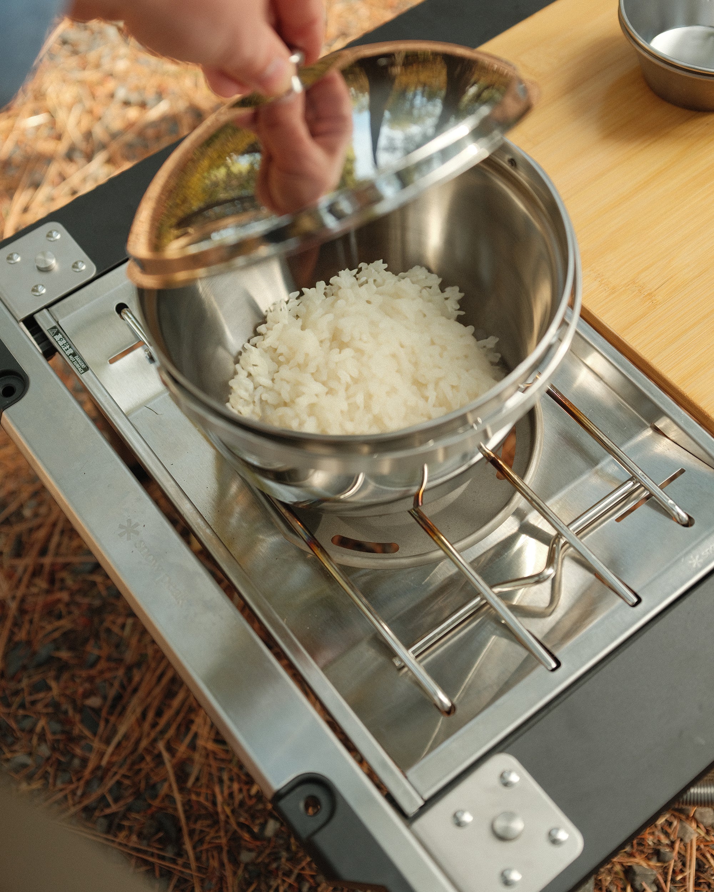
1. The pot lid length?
I'd put the pot lid at 18.7 cm.
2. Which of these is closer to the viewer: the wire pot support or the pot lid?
The pot lid is in front.
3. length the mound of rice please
I make the mound of rice about 14.0 cm.
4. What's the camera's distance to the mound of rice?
That's 63.4 cm.
